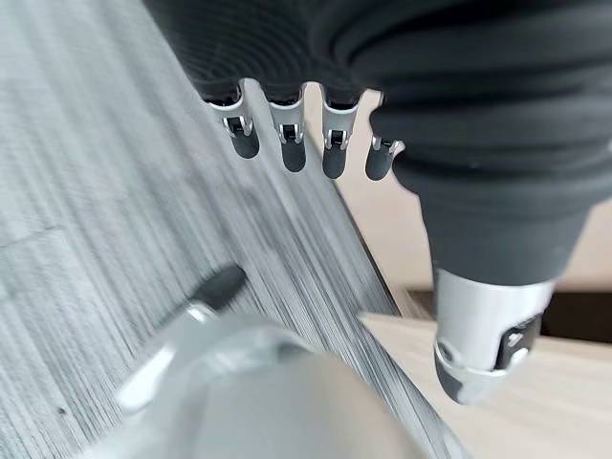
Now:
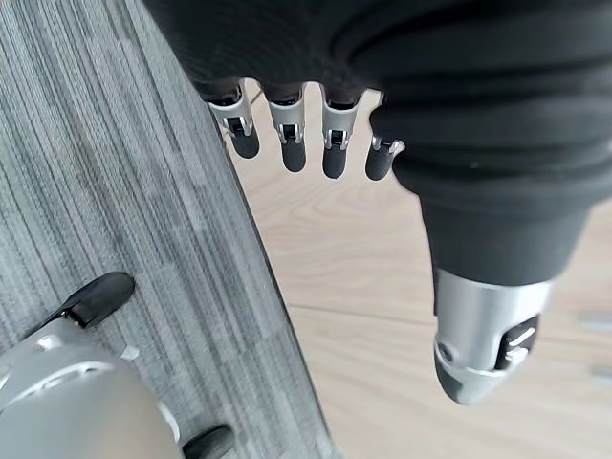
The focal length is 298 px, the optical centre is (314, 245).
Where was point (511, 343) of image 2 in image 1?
on the gripper
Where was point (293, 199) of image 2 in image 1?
hidden
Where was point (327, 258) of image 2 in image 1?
hidden
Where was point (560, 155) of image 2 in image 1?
on the gripper
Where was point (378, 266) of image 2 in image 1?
hidden
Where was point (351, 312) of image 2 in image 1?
hidden
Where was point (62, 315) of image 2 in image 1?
[187, 304]
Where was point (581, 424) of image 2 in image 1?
out of view
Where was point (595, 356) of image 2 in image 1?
out of view
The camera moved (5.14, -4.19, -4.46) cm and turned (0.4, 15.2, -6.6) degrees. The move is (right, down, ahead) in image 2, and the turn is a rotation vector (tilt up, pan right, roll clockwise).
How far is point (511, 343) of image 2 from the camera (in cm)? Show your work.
In image 1: it moves with the camera, so can't triangulate
Estimated depth: about 7.5 cm
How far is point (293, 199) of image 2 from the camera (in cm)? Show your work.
In image 1: hidden, so can't triangulate
Estimated depth: about 59.1 cm
